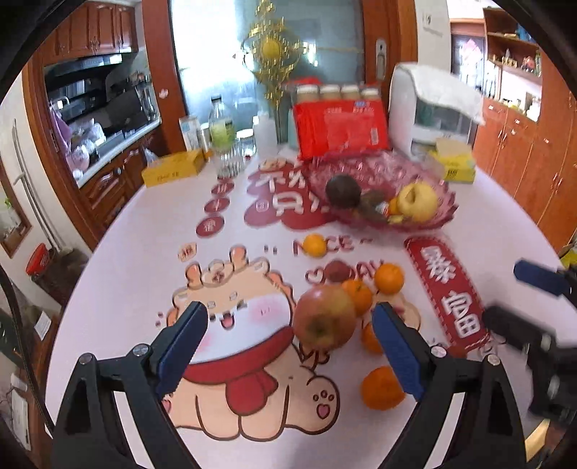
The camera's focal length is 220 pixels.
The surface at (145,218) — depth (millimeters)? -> 434 mm.
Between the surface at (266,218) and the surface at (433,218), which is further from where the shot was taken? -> The surface at (266,218).
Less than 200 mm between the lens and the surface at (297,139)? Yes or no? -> No.
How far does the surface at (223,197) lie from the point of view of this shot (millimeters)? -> 454 mm.
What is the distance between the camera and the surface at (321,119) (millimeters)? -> 478 mm.
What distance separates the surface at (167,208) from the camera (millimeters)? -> 453 mm.
